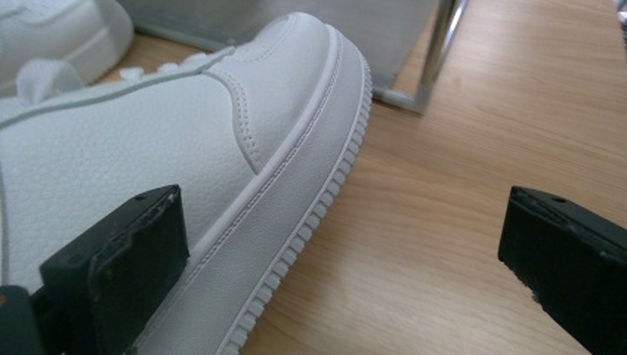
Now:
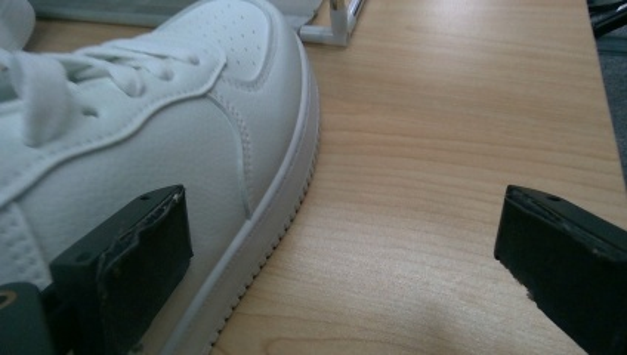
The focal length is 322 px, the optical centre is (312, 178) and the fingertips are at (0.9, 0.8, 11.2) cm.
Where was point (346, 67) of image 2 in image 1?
[423, 135]
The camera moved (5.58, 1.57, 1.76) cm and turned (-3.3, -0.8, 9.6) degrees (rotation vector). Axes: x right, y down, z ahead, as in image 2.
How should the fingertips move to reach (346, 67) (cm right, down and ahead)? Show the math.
In image 1: (423, 135)
Lens distortion: small
Corrected for the turn = (423, 135) rotated by (3.3, 0.8, -9.6) degrees = (419, 97)
Shift in x = 419 - 346 = 73 px
Pixels from centre = 419 - 312 = 107 px
Depth = (focal length * move right - pixels from centre * move ahead) / shift = (322 * 5.58 - 107 * 1.76) / 73 = (1796.76 - 188.32) / 73 = 1608.44 / 73 = 22.0 cm
Right of the camera = (x - centre x) * depth / focal length = (346 - 312) * 22.0 / 322 = 2.3 cm
Down from the camera = (y - centre y) * depth / focal length = (67 - 178) * 22.0 / 322 = -7.6 cm
Offset = (right, down, depth) - fingertips = (2.3, -7.6, 22.0) - (0.9, 0.8, 11.2) = (1.4, -8.4, 10.8) cm
Between the fingers? no
